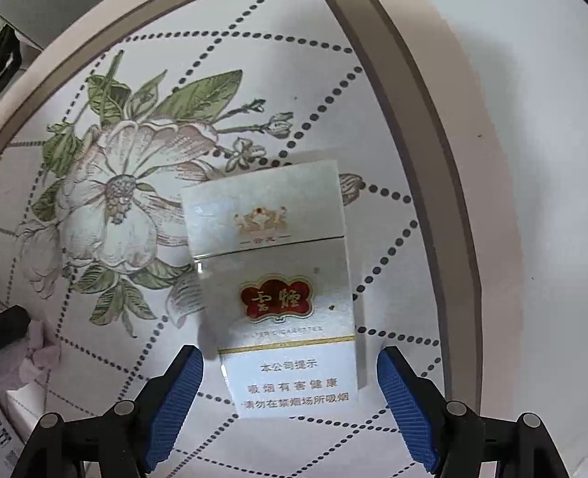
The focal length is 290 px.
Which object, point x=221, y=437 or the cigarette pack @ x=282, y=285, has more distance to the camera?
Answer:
point x=221, y=437
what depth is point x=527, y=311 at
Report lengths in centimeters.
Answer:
15.6 cm
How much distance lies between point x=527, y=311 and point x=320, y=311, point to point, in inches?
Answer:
6.4 in
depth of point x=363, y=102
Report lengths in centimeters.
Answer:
14.5 cm
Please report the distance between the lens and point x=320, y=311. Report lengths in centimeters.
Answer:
14.6 cm
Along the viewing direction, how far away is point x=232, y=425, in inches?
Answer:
6.9 in
